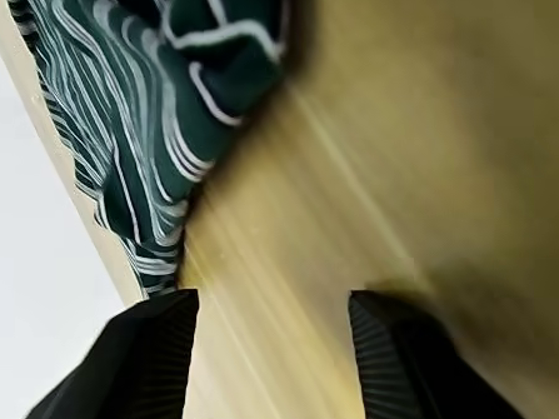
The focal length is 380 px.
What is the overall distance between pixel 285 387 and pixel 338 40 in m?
0.15

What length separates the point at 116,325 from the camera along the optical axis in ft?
0.23

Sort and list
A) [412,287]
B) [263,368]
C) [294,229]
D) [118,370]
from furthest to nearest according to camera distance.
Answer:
[263,368] > [294,229] > [412,287] > [118,370]

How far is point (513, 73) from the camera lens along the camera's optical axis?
0.223 feet

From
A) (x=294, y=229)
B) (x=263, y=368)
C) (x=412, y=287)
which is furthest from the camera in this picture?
(x=263, y=368)

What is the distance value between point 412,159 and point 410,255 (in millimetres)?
22

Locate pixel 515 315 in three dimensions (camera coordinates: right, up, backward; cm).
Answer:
(4.6, -2.1, -7.4)

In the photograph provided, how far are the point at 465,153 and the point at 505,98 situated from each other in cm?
1.1

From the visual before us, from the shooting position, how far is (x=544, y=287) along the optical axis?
0.228 feet

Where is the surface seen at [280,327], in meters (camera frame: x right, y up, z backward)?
(0.001, -0.051, -0.159)

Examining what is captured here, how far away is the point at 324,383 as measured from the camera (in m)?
0.14

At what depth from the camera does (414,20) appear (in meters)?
0.08

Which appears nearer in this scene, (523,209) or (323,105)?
(523,209)

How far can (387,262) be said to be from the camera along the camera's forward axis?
9.5 cm

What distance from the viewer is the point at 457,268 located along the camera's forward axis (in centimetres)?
8.1

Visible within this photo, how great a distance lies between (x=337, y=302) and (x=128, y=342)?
7.0 cm

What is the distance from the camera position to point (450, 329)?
8.6cm

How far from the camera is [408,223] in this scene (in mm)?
87

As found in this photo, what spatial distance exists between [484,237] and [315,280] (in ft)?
0.19

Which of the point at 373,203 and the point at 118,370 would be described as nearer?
the point at 118,370

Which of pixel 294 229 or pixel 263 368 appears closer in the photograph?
pixel 294 229

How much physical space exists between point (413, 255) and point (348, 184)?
0.079 ft

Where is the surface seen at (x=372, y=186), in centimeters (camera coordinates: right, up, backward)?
(2.2, 0.5, -9.3)
